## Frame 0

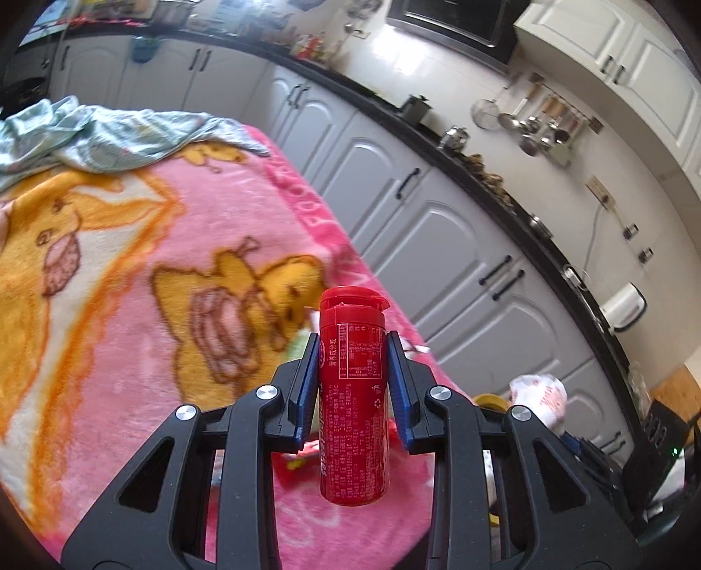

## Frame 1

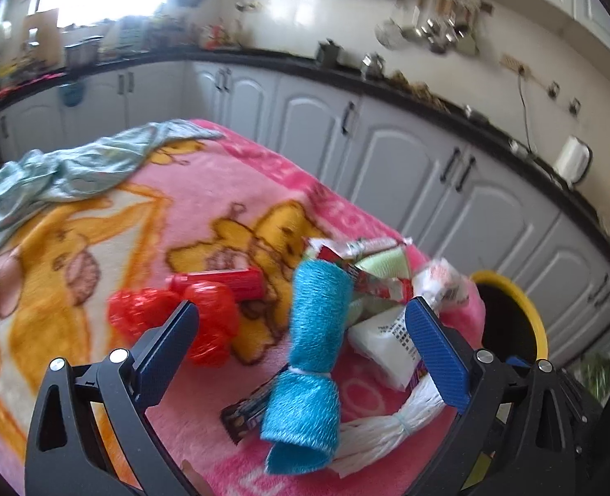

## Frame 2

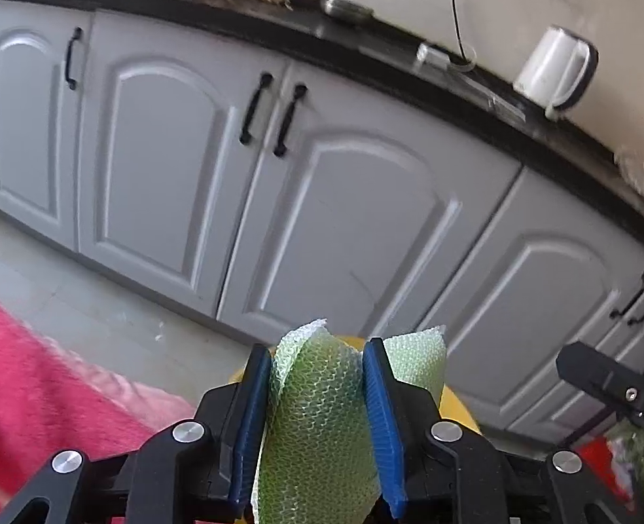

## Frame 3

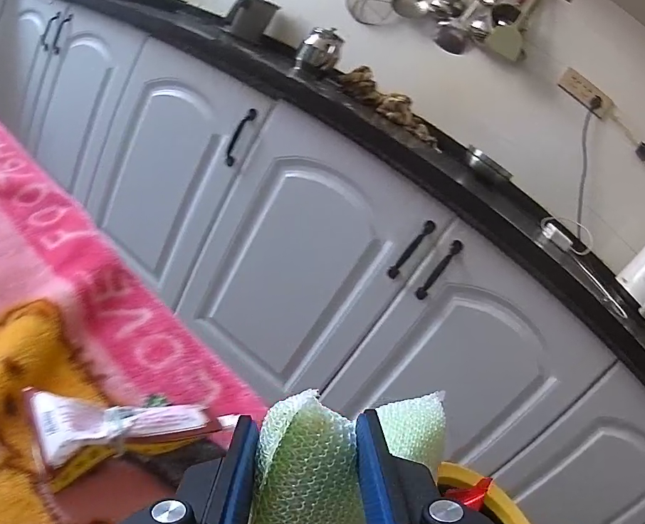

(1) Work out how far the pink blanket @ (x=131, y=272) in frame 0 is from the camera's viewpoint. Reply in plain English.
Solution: The camera is 194mm from the pink blanket @ (x=131, y=272) in frame 0.
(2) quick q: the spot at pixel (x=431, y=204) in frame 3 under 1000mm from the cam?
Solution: yes
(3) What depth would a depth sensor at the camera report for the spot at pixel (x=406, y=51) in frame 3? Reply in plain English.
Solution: 1201mm.
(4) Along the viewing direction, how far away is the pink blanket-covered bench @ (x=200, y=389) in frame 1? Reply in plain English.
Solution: It's about 170mm away.
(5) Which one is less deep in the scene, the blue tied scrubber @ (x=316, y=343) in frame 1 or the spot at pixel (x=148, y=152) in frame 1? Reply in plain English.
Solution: The blue tied scrubber @ (x=316, y=343) in frame 1 is the nearer one.
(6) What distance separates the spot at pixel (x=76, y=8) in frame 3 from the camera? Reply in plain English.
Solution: It's roughly 946mm from the lens.
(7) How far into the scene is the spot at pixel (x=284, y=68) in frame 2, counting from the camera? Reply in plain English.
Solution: 559mm.
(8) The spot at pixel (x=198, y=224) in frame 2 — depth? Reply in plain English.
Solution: The camera is 759mm from the spot at pixel (x=198, y=224) in frame 2.
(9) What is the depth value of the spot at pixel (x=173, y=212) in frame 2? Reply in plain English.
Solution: The spot at pixel (x=173, y=212) in frame 2 sits about 754mm away.
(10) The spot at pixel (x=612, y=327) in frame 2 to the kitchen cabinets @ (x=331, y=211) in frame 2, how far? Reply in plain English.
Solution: Straight line: 644mm.
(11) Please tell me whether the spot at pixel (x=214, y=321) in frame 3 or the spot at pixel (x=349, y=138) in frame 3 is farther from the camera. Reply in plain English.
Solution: The more distant is the spot at pixel (x=214, y=321) in frame 3.
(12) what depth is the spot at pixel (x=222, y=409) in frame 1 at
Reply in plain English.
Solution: 152mm, roughly.
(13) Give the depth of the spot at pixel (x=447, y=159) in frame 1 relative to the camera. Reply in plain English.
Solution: Roughly 679mm from the viewpoint.
